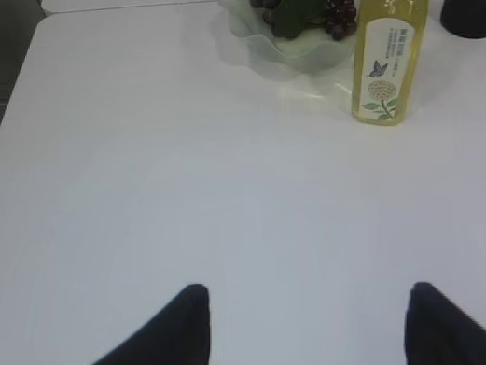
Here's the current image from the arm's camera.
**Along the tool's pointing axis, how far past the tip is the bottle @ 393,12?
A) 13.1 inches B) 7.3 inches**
A)

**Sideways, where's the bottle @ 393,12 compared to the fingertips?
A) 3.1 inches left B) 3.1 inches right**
B)

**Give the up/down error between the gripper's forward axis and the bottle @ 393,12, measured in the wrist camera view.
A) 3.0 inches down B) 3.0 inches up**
B)

